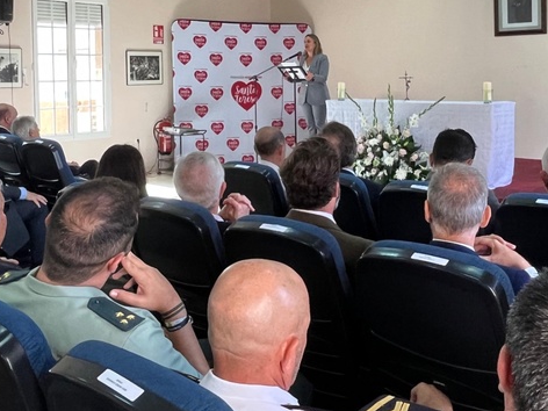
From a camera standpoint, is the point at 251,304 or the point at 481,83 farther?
the point at 481,83

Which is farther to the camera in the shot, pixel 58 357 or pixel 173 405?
pixel 58 357

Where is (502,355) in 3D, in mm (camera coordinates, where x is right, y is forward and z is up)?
(323, 1052, -213)

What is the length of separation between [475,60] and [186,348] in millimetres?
8207

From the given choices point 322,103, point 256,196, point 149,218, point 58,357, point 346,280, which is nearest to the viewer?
point 58,357

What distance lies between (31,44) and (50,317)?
7668 mm

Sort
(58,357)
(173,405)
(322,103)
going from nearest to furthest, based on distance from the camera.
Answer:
(173,405) < (58,357) < (322,103)

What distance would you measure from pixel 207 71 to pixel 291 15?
6.12 feet

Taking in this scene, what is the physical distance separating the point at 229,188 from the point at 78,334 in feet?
8.55

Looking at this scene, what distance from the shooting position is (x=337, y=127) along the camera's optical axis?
440cm

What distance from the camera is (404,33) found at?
9986mm

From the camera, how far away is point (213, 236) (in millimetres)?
2535

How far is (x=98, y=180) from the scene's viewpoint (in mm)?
1979

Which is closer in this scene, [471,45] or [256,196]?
[256,196]

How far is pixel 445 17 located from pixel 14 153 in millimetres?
6429

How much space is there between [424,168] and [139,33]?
5591 millimetres

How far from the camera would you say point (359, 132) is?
761 centimetres

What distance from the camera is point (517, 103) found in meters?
9.04

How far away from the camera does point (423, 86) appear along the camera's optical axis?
32.3ft

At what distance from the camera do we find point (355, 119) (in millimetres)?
7687

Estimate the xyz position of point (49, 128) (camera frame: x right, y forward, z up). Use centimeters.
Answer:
(-283, 898, 97)

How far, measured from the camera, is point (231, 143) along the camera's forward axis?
1066 cm

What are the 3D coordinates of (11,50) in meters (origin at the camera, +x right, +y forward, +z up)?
(-3.10, 8.36, 1.83)
